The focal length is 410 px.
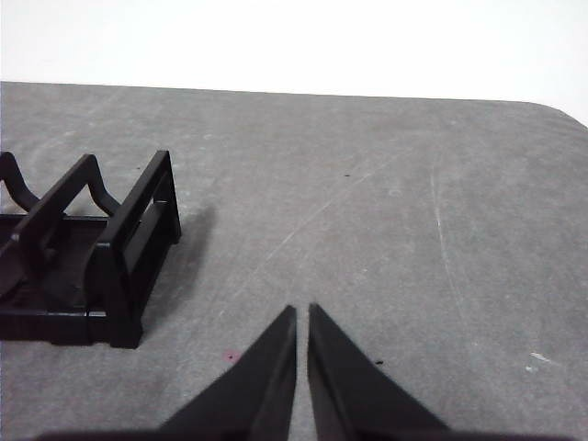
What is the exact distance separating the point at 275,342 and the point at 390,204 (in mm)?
330

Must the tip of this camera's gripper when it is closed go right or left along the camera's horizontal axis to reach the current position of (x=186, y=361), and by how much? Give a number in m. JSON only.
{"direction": "left", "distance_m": 0.069}

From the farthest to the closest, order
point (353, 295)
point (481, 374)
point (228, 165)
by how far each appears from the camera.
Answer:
point (228, 165), point (353, 295), point (481, 374)

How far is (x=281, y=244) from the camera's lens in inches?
13.62

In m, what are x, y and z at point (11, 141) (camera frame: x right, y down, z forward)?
(-0.339, -0.092, 0.486)

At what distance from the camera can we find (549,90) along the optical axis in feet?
2.29

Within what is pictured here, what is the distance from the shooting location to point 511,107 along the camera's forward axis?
69.3 centimetres

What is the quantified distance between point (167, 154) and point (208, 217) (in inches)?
3.23

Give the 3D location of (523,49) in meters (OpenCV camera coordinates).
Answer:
(0.352, -0.271, 0.661)

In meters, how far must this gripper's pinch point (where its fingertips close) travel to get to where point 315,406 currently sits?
0.02

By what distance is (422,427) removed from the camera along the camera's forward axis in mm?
65

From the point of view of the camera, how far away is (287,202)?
1.322 feet

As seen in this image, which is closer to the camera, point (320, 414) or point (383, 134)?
point (320, 414)

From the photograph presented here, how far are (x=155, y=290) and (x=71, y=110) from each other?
0.41 meters

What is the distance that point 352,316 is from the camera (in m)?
0.28

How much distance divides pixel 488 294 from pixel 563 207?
7.20 inches

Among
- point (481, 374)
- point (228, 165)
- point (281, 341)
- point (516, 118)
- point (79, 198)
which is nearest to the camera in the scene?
point (281, 341)

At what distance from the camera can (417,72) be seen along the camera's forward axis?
0.68 metres

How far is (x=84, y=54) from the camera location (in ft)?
2.16

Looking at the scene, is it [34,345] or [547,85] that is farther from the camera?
[547,85]

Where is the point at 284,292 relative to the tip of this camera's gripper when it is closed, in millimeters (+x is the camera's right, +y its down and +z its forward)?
(-13, 24, 176)

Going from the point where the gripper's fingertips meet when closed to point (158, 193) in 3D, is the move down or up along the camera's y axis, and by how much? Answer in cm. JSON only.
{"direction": "up", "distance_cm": 4.9}

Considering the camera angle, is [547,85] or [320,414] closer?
[320,414]

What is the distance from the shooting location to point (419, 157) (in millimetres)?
505

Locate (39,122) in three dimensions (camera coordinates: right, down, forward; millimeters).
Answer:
(-338, -125, 536)

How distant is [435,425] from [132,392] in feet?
0.68

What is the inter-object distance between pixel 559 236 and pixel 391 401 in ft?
1.22
